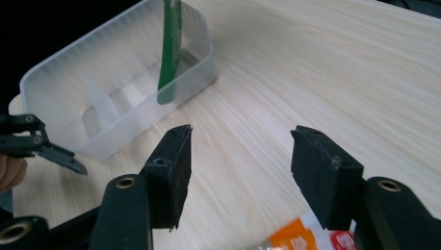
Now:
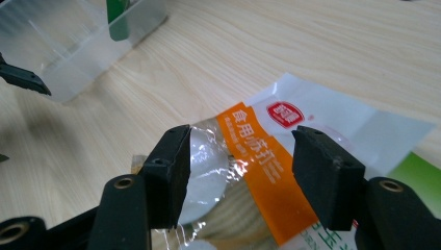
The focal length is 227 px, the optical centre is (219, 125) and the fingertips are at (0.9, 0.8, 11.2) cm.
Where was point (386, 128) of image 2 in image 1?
out of view
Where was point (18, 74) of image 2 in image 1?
[58, 159]
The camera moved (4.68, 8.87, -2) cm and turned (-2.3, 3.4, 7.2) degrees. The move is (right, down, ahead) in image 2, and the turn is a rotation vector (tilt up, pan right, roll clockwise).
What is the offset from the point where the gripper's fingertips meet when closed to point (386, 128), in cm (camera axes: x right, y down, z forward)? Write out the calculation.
In image 1: out of view, so can't triangulate
Depth by eye ≈ 12.9 cm
Right of the camera = (x − centre x) × depth ÷ focal length = (386 − 219) × 12.9 ÷ 227 = 9.5 cm
Down from the camera = (y − centre y) × depth ÷ focal length = (128 − 125) × 12.9 ÷ 227 = 0.2 cm
Offset = (right, down, depth) − fingertips = (9.5, 0.2, 12.9) − (0.9, 0.8, 11.2) = (8.6, -0.6, 1.7) cm
Between the fingers? no
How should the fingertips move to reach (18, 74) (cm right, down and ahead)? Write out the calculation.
In image 1: (58, 159)
Lens distortion: small
Corrected for the turn = (58, 159) rotated by (2.3, -3.4, -7.2) degrees = (43, 173)
Parallax in y = 173 − 74 = 99 px
Pixels from centre = 173 − 125 = 48 px
Depth = (focal length × move down − pixels from centre × move ahead) ÷ parallax = (227 × 8.87 − 48 × (-2)) ÷ 99 = (2013.49 − (-96)) ÷ 99 = 2109.49 ÷ 99 = 21.3 cm
Right of the camera ≈ -19.1 cm
Down from the camera ≈ -4.9 cm
Offset = (right, down, depth) − fingertips = (-19.1, -4.9, 21.3) − (0.9, 0.8, 11.2) = (-20.0, -5.7, 10.1) cm
Between the fingers? no
